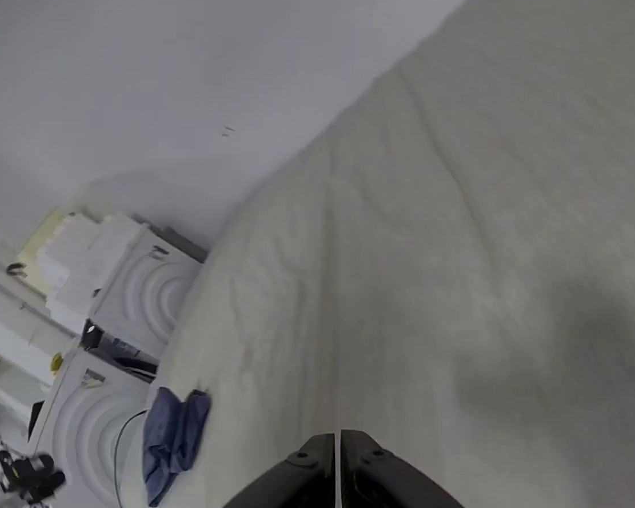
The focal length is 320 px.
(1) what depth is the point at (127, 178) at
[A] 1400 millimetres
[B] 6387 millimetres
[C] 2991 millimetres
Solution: A
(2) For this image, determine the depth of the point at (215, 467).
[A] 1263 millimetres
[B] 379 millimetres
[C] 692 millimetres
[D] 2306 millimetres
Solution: B
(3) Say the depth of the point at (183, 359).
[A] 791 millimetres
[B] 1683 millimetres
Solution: A
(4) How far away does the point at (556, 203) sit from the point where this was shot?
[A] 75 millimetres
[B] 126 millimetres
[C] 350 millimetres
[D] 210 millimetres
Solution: D
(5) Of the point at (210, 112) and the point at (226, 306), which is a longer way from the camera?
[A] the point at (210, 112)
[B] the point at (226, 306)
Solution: A
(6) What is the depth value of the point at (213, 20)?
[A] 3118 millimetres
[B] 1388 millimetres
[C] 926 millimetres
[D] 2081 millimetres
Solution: C
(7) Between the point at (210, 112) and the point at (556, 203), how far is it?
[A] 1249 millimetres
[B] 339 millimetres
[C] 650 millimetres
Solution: A
